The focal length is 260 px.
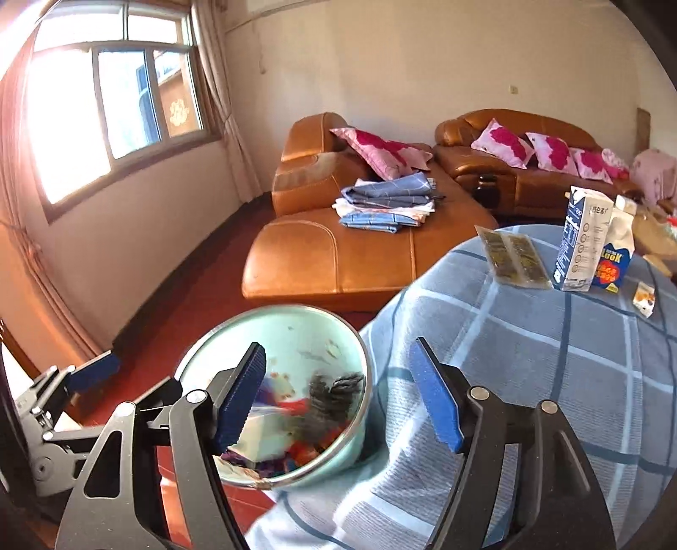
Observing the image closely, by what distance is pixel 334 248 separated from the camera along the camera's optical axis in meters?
0.901

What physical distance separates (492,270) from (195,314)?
1.451 m

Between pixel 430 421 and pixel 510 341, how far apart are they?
12.0 cm

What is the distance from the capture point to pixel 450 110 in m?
1.990

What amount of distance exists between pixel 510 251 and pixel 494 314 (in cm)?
13.3

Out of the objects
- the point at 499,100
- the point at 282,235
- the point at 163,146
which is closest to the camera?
the point at 282,235

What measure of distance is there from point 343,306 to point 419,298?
60.0 centimetres

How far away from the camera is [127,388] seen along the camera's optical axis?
35.10 inches

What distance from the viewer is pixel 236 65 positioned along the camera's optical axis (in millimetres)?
1905

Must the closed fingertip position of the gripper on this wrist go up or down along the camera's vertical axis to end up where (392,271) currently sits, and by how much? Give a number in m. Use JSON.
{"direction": "up", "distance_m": 0.057}

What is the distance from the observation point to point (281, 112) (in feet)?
7.291

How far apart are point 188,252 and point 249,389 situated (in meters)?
2.016

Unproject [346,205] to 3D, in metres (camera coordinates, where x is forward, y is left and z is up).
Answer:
(0.981, -0.045, 0.277)

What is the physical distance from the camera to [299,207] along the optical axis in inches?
47.14

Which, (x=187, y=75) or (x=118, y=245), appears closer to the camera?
(x=118, y=245)

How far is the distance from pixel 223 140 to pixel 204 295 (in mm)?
1592

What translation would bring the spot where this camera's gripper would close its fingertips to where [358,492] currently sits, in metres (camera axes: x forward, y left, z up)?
(0.008, -0.015, -0.114)

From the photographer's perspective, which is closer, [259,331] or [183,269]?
[259,331]

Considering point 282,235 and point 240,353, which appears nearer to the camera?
point 240,353

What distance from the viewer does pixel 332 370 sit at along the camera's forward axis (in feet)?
1.134

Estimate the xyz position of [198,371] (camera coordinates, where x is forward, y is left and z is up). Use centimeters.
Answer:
(27.4, 16.6, -11.4)

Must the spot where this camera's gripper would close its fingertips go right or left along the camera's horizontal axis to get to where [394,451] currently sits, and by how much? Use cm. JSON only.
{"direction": "right", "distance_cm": 4.0}

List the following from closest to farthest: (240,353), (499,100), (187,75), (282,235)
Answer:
(240,353) < (282,235) < (187,75) < (499,100)

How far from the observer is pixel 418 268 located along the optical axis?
792 mm

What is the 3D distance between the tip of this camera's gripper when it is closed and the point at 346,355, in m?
0.178

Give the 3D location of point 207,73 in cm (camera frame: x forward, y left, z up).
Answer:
(162.4, 116.9, 187.0)

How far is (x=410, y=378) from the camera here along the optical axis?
0.198 metres
